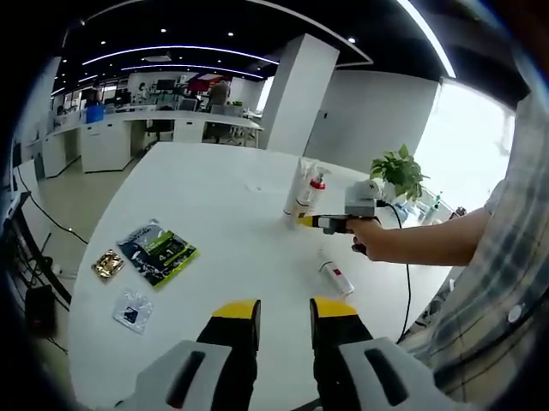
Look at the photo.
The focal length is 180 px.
From the lens, the white table at pixel <227, 202> is about 0.49 m away.
Of pixel <177, 104> and pixel <280, 102>, the one farther from the camera is pixel <177, 104>.
A straight line from the white table at pixel <227, 202> to pixel <185, 101> would be 4.03 m long.
Pixel <328, 301> has a depth from the camera of 0.10 m.
The camera is separated from pixel <235, 133> by 3.46 m.
In terms of distance to the camera, between pixel <409, 233> and pixel <331, 219> the larger belongs to pixel <331, 219>.
Measured in 3D, the distance from pixel <177, 104> to pixel <328, 301> is 4.36 m.
From where the picture was taken, pixel <185, 101> is about 2.96 m away.
